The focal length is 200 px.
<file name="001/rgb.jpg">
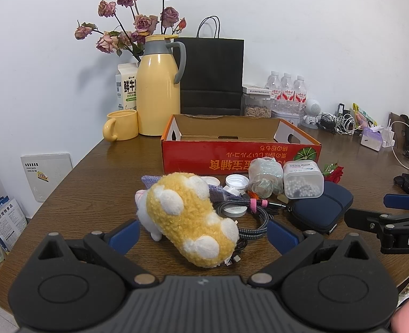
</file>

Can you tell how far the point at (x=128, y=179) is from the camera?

~36.2 cm

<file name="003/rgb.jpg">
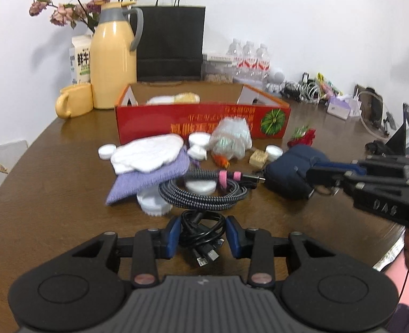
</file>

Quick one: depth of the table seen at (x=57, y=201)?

~19.8 cm

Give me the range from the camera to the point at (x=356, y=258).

~15.9 cm

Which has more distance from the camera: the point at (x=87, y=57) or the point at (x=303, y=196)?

the point at (x=87, y=57)

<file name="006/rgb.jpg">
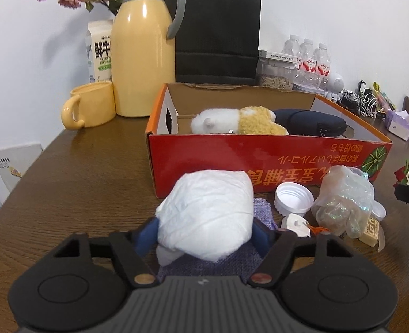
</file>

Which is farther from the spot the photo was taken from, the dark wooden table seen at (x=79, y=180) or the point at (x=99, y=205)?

the dark wooden table seen at (x=79, y=180)

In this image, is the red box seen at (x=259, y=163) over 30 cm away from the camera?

no

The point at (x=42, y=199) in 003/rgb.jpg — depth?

~19.6 cm

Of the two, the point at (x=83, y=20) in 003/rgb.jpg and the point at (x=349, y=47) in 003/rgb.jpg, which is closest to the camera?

the point at (x=83, y=20) in 003/rgb.jpg

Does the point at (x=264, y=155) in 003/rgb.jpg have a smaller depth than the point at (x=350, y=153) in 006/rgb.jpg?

no

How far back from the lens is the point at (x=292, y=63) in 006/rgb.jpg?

~44.9 cm

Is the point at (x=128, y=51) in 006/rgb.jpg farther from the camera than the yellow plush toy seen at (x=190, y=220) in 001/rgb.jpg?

yes

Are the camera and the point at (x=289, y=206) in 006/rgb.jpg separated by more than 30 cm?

no

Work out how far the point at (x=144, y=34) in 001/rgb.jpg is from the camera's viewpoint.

~49.3 cm

